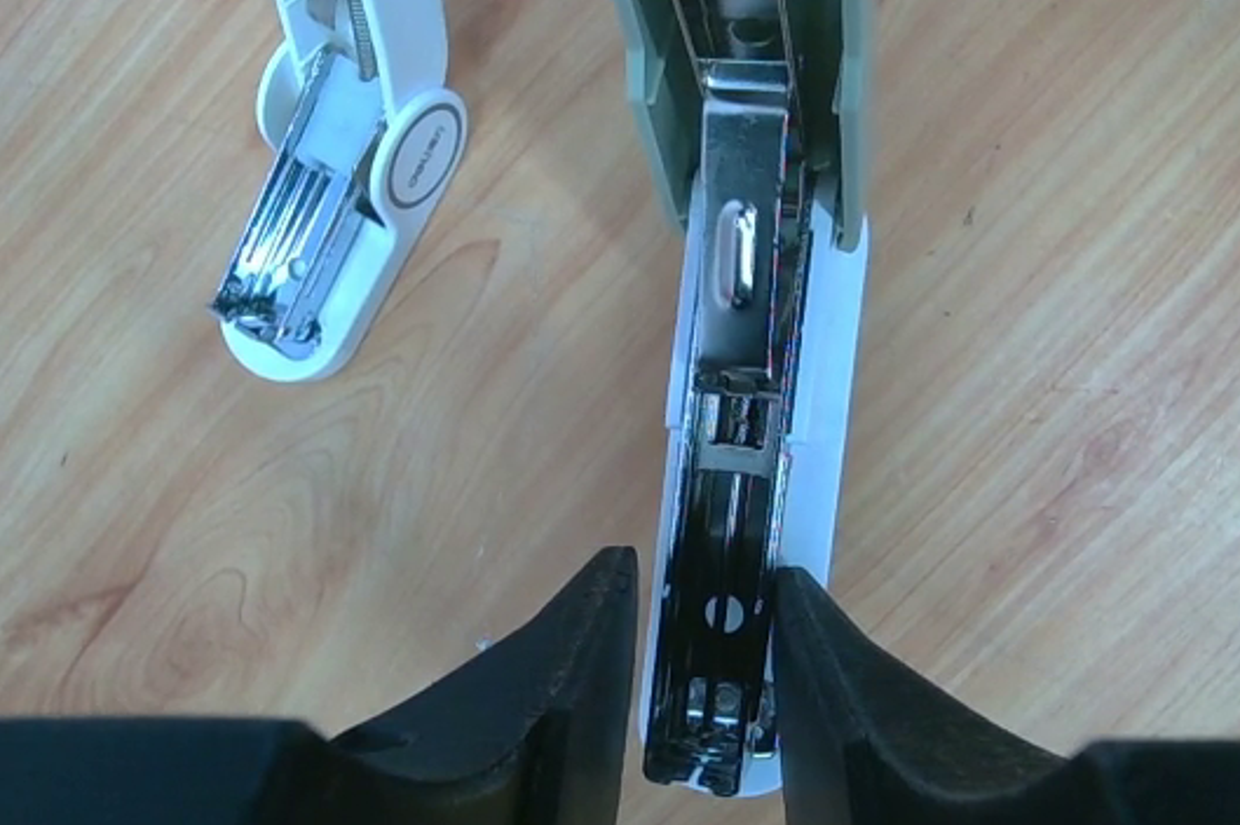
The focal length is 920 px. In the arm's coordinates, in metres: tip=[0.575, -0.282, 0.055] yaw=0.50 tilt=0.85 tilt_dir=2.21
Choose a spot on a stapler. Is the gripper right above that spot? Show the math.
Stapler: pixel (357, 113)
Spot straight below the gripper: (699, 574)
Error right in the image ≈ -0.063 m
Error up in the image ≈ 0.078 m
Image right, in the arm's axes = (cos(yaw), sin(yaw)) = (cos(0.50), sin(0.50)) = (0.878, 0.479)
Image up, in the arm's axes = (-sin(yaw), cos(yaw)) = (-0.479, 0.878)
Move = error right × image right + error up × image up = -0.063 × (0.878, 0.479) + 0.078 × (-0.479, 0.878) = (-0.093, 0.038) m
Goal = tip + move = (0.575, -0.282) + (-0.093, 0.038) = (0.482, -0.244) m
Distance to move = √((-0.093)² + 0.038²) = 0.100 m
Lined up (within 0.02 m)? 0.100 ≥ 0.02, so no
